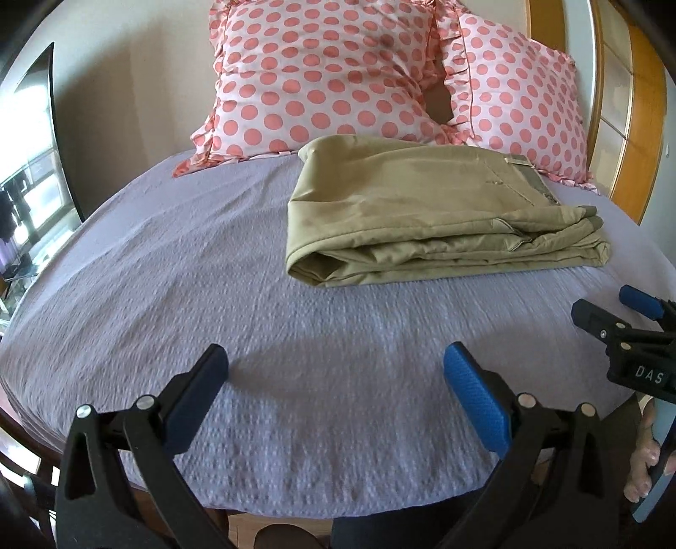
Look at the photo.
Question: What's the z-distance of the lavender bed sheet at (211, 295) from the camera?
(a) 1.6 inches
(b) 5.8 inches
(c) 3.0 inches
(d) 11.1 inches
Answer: b

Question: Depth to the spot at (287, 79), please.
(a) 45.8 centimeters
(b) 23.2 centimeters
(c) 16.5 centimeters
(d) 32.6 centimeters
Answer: d

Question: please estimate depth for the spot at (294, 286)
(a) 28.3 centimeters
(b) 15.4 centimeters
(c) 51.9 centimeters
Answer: b

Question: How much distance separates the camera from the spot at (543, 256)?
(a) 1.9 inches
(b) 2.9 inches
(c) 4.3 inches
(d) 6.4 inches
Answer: d

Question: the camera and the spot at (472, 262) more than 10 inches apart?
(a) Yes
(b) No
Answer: b

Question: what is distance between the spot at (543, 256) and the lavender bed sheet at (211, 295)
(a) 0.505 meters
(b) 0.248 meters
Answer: b

